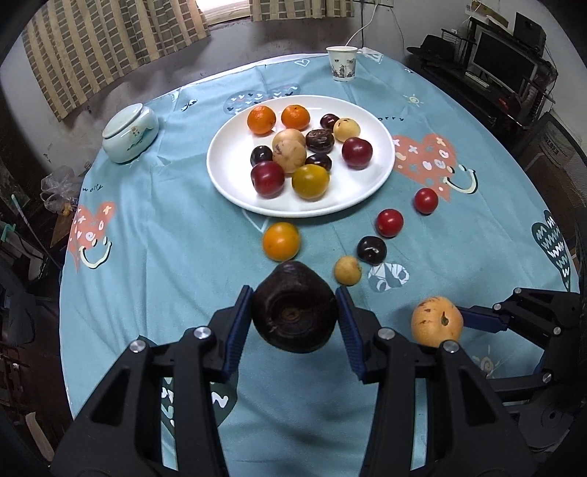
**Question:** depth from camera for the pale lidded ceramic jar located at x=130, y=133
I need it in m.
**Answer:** 0.317 m

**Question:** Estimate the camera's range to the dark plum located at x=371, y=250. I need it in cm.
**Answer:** 21.4 cm

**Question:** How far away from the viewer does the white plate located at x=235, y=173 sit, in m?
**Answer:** 0.291 m

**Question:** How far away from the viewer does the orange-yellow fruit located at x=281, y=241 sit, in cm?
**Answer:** 21.5 cm

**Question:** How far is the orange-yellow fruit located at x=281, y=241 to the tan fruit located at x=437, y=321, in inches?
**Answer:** 6.0 in

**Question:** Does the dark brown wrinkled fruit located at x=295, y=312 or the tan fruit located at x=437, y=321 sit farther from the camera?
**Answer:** The tan fruit

